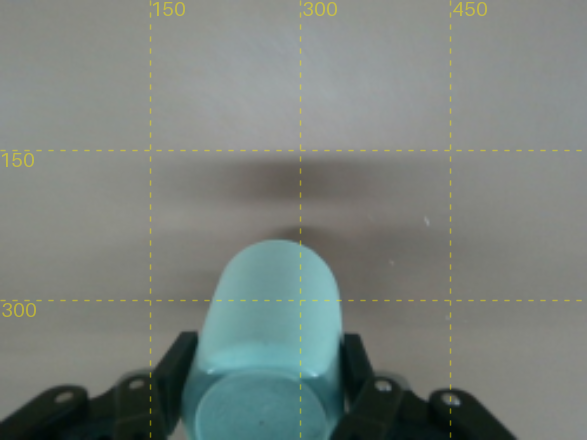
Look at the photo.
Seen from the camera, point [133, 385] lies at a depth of 11.2 cm.
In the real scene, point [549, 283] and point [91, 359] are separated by 36.3 cm, point to point.
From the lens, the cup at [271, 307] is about 13.8 cm away.
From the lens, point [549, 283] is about 26.3 cm away.
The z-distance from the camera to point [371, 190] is 24.8 cm.
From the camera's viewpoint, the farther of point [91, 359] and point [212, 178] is point [91, 359].
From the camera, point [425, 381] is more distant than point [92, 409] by 17.8 cm.
